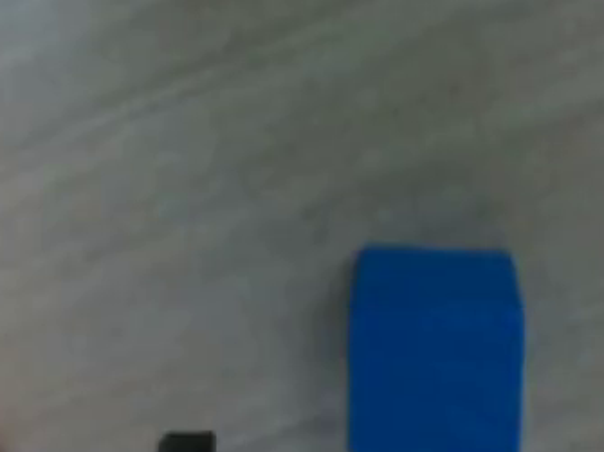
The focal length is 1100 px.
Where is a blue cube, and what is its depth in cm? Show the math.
Pixel: (437, 312)
Edges: (350, 352), (523, 360)
Size in the image = √((523 − 350)² + (360 − 352)²) = 173 px
Actual size ≈ 2.5 cm
Distance from the camera = focal length × actual size / size in the image = 1100 × 2.5 / 173 = 15.9 cm
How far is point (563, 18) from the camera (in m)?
0.174
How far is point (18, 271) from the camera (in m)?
0.193
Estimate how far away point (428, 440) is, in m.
0.162
